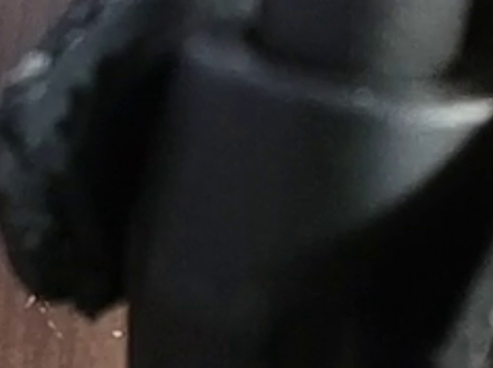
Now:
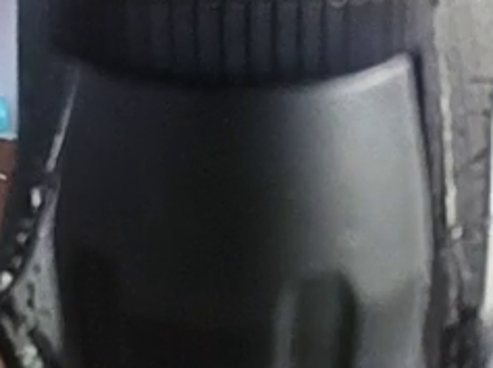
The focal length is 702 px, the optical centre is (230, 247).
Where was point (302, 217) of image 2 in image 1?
moved
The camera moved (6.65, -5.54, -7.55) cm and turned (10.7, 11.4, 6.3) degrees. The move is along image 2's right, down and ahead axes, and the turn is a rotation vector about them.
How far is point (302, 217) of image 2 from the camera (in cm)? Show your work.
In image 1: it moved, so can't triangulate
Depth ≈ 4.1 cm
